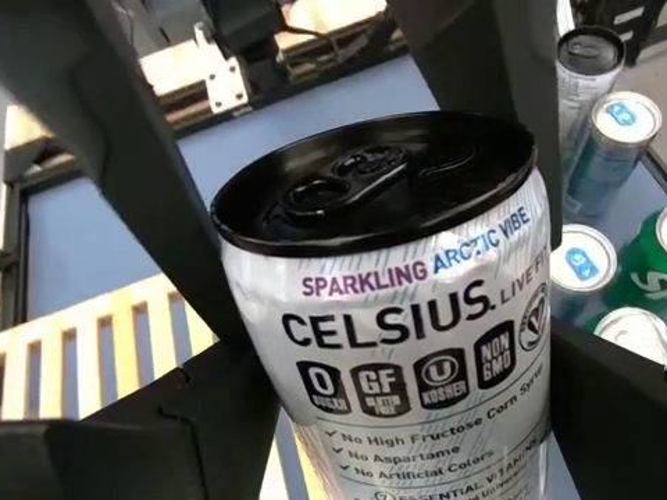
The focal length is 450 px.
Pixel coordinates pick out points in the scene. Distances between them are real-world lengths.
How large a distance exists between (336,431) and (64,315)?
0.347 metres

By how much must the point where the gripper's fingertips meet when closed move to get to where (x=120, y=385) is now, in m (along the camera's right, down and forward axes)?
(-0.164, 0.073, 0.208)

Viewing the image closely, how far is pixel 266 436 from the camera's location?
0.087 m

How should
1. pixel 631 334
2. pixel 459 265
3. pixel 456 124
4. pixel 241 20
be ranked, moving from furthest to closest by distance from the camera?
pixel 241 20, pixel 631 334, pixel 456 124, pixel 459 265

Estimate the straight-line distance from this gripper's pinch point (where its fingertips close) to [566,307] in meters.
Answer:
0.287

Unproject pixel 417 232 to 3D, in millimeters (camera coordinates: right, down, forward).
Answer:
(12, -2, 61)

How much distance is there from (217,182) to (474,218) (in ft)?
1.912

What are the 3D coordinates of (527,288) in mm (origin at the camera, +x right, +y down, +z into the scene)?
(31, 6, 70)

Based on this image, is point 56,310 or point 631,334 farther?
point 56,310

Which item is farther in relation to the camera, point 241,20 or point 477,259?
point 241,20

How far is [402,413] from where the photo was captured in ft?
0.236

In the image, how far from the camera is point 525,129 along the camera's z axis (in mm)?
78

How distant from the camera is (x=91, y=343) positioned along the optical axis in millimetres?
336

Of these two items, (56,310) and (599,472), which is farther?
(56,310)

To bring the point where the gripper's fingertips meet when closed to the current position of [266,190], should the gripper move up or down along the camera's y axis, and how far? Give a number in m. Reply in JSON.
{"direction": "up", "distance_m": 0.032}

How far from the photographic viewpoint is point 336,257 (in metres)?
0.063

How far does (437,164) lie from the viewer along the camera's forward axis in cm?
8.4

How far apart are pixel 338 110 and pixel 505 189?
0.593 m

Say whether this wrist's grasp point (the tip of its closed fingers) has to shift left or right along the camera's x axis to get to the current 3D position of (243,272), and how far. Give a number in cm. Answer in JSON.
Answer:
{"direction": "left", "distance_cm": 3.2}

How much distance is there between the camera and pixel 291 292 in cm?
6.7

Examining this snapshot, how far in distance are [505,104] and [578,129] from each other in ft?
1.157

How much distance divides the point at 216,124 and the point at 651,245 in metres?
0.565

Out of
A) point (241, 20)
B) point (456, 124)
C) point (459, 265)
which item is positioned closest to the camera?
point (459, 265)

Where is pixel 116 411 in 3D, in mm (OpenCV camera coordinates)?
(-30, 22, 63)

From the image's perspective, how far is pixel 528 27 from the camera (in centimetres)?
9.4

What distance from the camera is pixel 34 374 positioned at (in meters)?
0.344

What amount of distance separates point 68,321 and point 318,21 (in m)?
0.562
